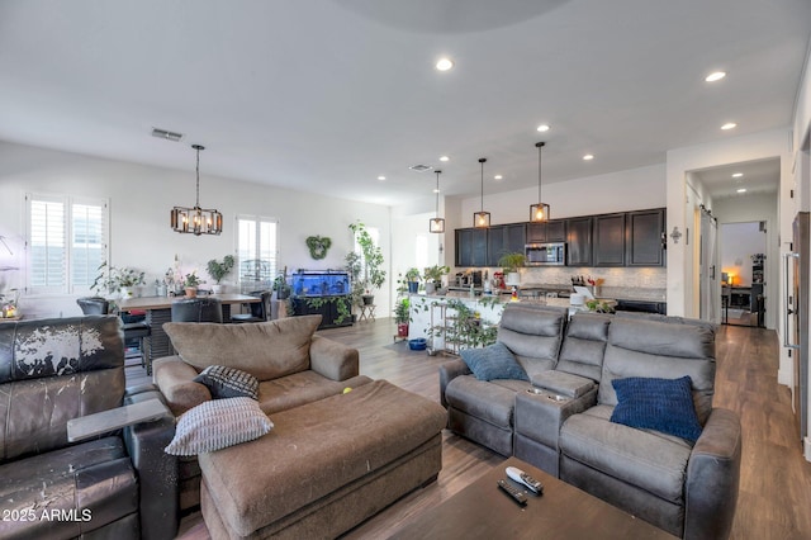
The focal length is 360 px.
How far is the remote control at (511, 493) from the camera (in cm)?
156.6
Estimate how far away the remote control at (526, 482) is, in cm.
164.4
